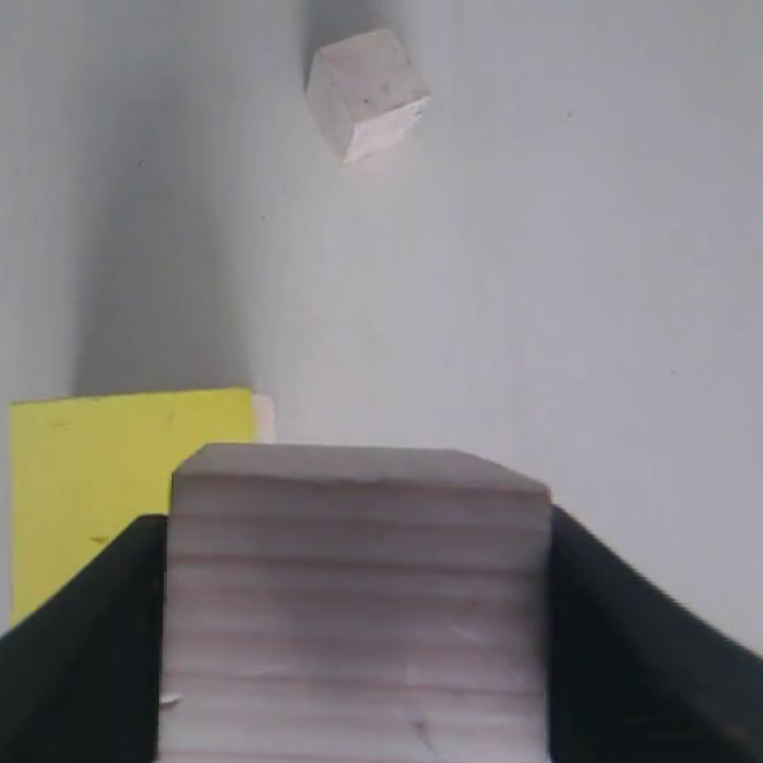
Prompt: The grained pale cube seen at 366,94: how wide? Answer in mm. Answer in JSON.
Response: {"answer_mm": 53}

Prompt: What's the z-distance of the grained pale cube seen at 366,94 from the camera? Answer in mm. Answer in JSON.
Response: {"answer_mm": 356}

